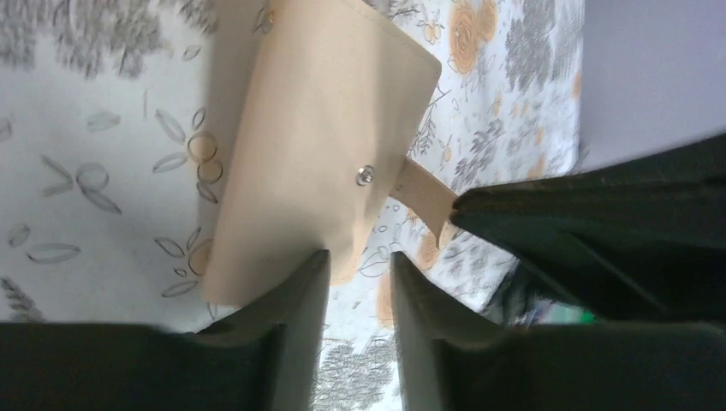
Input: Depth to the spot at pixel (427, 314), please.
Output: 8.1 centimeters
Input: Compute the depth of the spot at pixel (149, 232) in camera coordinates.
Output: 10.8 centimeters
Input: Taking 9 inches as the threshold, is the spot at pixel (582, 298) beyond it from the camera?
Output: Nope
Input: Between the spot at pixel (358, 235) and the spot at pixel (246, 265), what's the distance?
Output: 4.9 centimeters
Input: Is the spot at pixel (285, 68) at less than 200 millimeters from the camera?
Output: Yep
